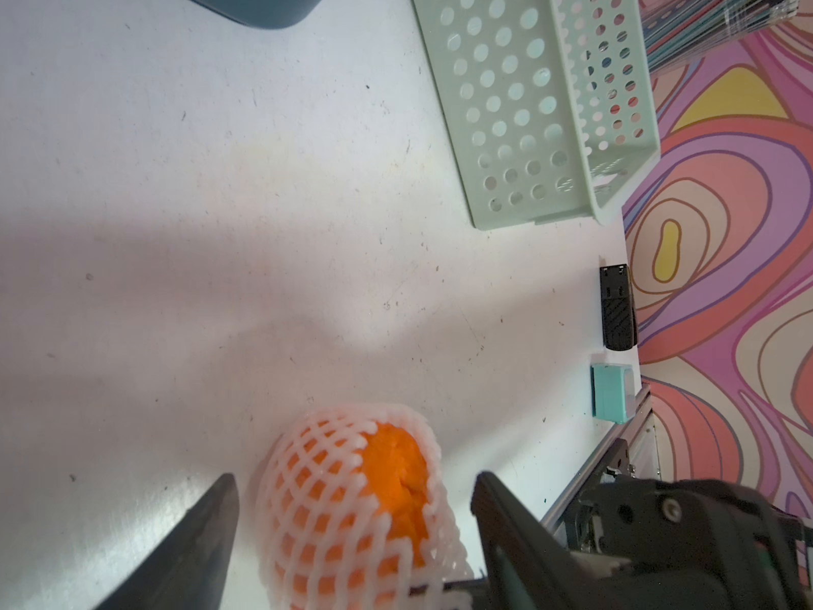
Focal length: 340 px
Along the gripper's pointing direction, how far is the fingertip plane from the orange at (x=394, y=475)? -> Roughly 1.4 cm.
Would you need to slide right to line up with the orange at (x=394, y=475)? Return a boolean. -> true
